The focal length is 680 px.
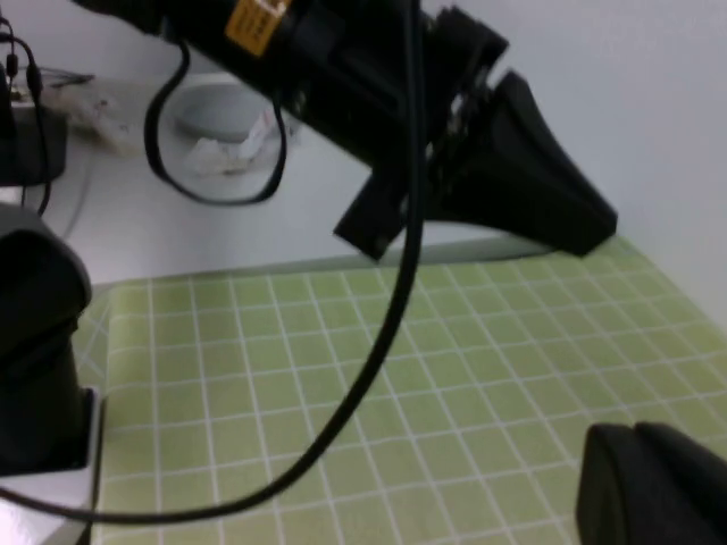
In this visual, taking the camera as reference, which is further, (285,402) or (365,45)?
(285,402)

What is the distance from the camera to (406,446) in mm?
603

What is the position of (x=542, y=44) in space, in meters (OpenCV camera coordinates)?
(0.271, -0.341, 0.996)

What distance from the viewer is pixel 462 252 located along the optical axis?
0.860 m

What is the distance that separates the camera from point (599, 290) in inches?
32.36

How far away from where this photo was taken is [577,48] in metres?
0.924

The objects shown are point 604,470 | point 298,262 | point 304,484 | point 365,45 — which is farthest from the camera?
point 298,262

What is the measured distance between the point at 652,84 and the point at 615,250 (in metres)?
0.210

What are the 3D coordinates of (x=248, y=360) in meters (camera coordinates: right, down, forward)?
(-0.104, 0.078, 0.674)

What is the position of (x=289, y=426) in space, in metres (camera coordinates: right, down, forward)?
(-0.057, 0.129, 0.606)

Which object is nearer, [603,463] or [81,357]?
[603,463]

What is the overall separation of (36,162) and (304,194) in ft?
1.147

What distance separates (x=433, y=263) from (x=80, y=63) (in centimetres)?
66.9

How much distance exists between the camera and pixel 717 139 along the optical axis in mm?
736

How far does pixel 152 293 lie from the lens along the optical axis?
753 mm

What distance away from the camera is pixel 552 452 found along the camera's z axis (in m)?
0.607

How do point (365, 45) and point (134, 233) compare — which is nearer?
point (365, 45)

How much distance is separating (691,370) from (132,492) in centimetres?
55.0

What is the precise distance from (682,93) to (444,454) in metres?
0.492

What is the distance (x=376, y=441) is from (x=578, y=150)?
563 mm

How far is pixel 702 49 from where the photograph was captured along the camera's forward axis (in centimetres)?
73.3

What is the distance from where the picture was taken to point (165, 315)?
0.724 meters

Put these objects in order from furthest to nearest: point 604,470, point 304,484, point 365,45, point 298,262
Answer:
1. point 298,262
2. point 304,484
3. point 365,45
4. point 604,470
